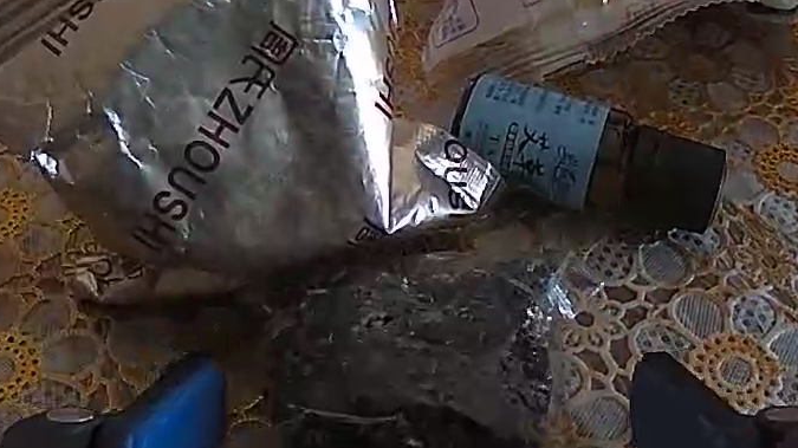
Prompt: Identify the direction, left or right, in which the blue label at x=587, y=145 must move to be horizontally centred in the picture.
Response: left

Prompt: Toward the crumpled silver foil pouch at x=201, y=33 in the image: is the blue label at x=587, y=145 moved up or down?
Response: up

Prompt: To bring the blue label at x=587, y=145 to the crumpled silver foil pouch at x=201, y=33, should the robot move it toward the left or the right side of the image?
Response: left

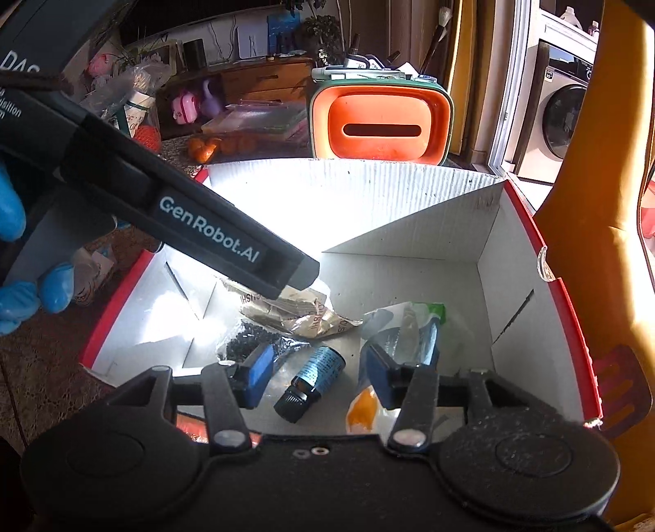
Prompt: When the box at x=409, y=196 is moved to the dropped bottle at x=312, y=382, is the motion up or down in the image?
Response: down

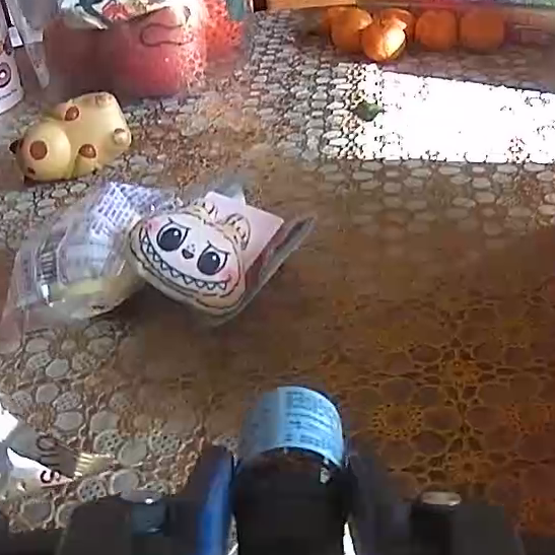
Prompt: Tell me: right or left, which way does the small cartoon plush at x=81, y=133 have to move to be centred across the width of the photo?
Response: right

